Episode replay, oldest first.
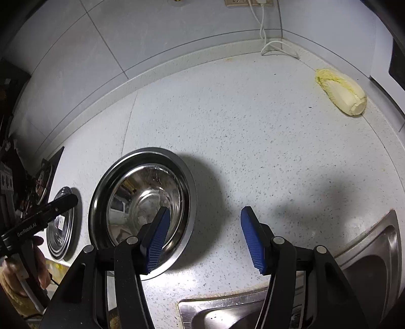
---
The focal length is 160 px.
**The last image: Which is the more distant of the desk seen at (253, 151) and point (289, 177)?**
desk seen at (253, 151)

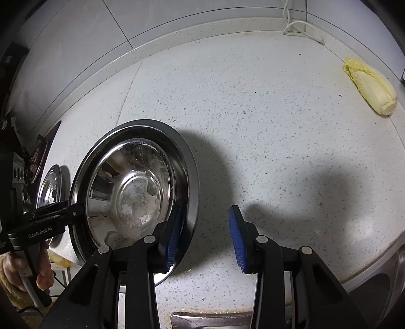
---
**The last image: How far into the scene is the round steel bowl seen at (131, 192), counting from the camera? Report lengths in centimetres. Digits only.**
16.7

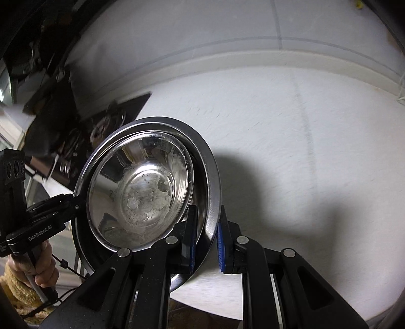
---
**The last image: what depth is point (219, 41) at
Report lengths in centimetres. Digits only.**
32.5

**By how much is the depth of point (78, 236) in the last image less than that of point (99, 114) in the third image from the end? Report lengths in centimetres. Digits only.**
35.1

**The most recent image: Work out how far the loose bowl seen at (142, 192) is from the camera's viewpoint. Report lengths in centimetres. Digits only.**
16.7

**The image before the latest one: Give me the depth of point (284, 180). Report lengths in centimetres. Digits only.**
13.9

